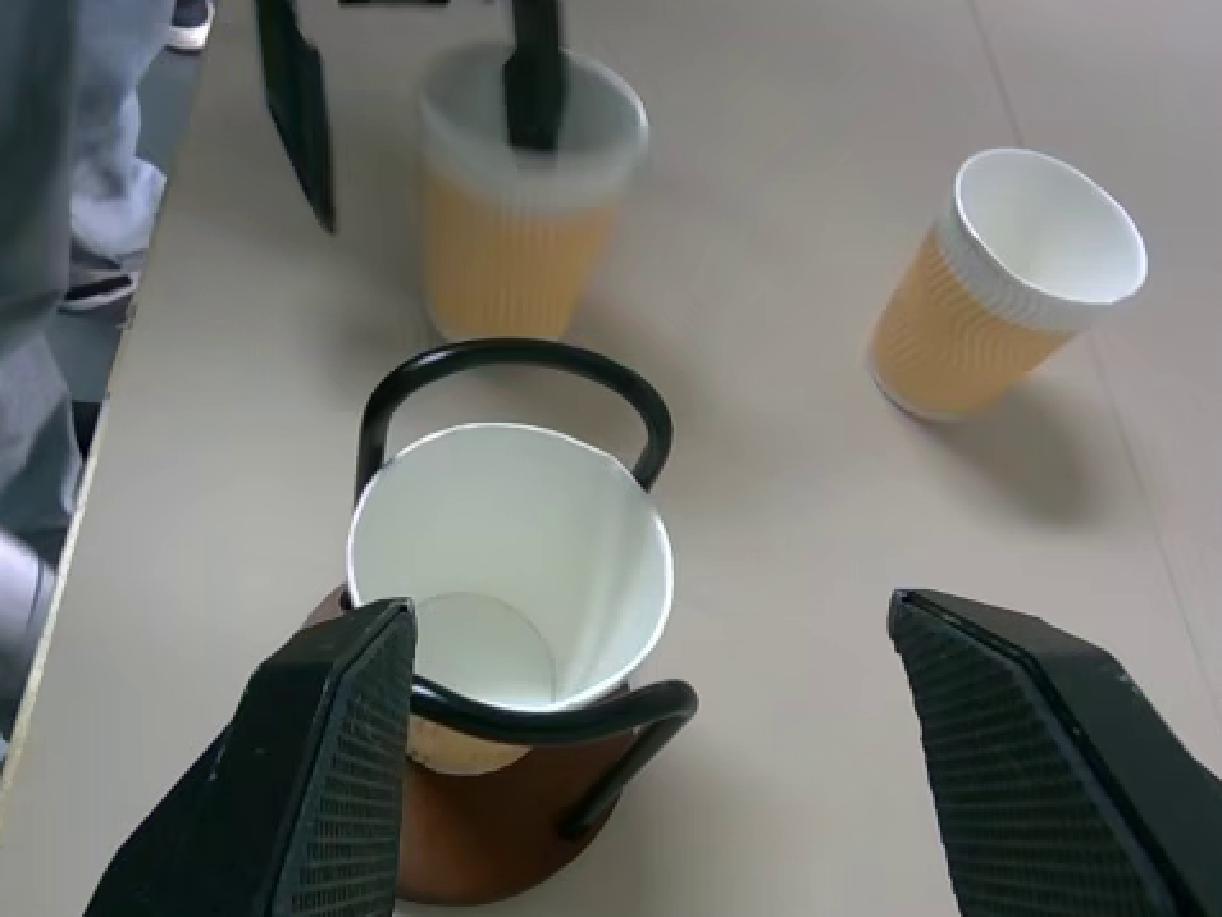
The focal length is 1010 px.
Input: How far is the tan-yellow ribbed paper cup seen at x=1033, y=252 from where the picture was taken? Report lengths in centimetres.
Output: Looks like 36.2 centimetres.
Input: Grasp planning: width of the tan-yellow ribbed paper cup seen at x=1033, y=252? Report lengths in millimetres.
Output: Around 63 millimetres across.
